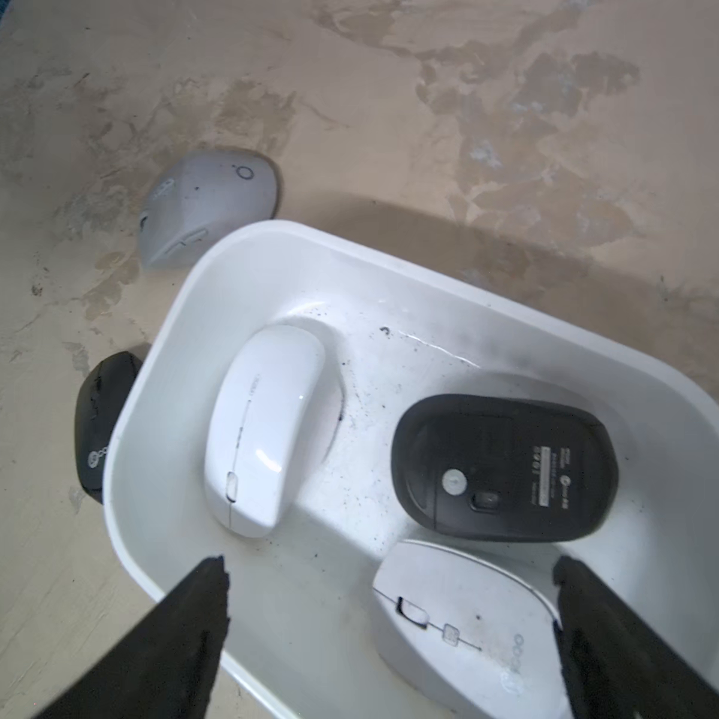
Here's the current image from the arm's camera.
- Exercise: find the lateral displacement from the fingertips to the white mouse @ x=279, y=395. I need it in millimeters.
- left by 60 millimeters
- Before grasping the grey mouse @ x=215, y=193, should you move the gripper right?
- no
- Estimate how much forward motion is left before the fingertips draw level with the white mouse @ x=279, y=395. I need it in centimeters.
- 11.9 centimeters
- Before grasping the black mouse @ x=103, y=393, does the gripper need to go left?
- yes
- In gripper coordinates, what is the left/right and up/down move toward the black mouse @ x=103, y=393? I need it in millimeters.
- left by 186 millimeters, down by 48 millimeters
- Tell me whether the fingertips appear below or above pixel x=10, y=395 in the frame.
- below
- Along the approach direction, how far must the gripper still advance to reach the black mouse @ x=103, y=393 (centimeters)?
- 15.8 centimeters
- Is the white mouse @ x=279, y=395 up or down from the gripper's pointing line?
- down
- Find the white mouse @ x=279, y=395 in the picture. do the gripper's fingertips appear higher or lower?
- lower
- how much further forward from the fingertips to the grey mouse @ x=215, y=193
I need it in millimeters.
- 208 millimeters
